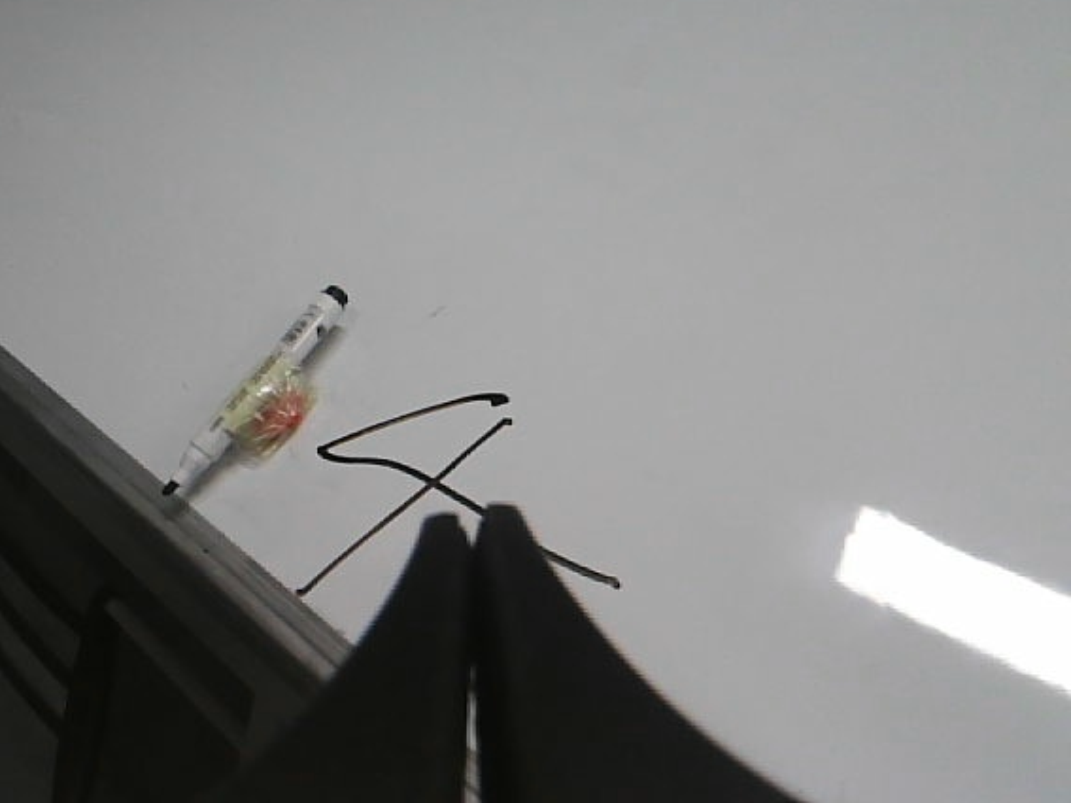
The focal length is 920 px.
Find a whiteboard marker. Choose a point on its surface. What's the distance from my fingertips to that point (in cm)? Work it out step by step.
Where the fingertips would meet: at (479, 581), depth ≈ 11.7 cm
Whiteboard marker: at (259, 388), depth ≈ 44.9 cm
Forward = object depth − fingertip depth = 44.9 − 11.7 = 33.2 cm
Right of the fingertips ≈ -10.5 cm
Down from the fingertips ≈ -0.4 cm
Total distance = √(forward² + right² + down²) = √(33.2² + (-10.5)² + (-0.4)²) = 34.8 cm
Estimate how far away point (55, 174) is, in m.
0.650
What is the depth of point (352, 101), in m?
0.617
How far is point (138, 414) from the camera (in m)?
0.488
